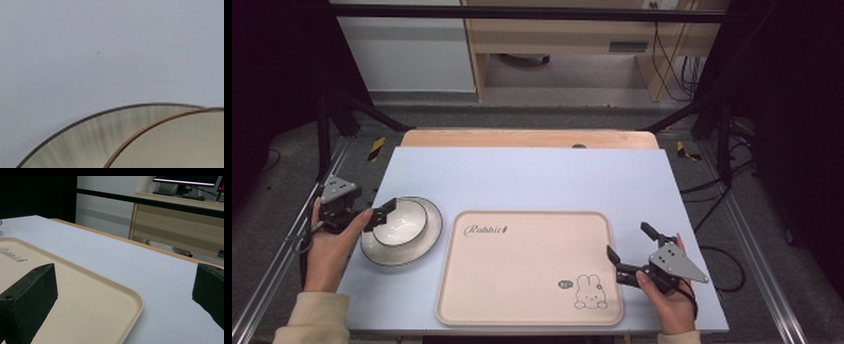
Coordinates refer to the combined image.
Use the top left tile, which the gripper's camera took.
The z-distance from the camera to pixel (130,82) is 25.7 cm.
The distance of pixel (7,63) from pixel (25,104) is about 4.1 cm.
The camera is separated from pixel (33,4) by 30.6 cm.
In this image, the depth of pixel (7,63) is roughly 26.1 cm.
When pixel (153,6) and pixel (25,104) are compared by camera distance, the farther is pixel (153,6).
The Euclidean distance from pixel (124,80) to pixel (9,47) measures 8.8 cm.
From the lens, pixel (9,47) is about 27.1 cm away.
